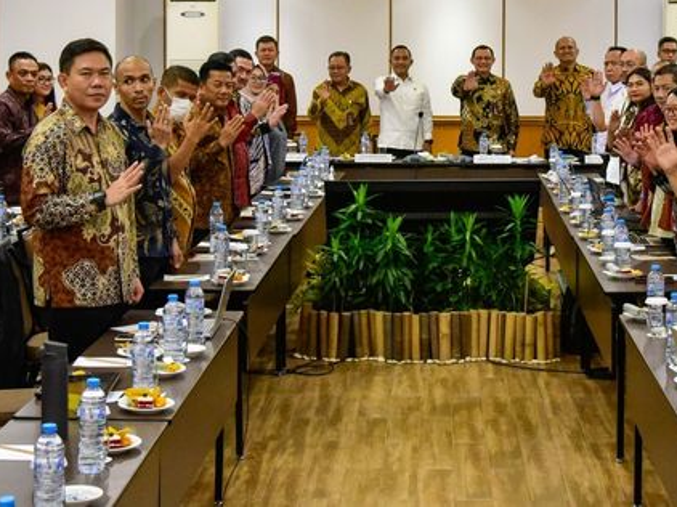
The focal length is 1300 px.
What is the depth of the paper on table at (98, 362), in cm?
405.5
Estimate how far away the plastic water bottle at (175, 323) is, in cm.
413.7
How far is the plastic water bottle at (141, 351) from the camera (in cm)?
380.5
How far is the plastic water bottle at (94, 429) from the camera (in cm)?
309.6
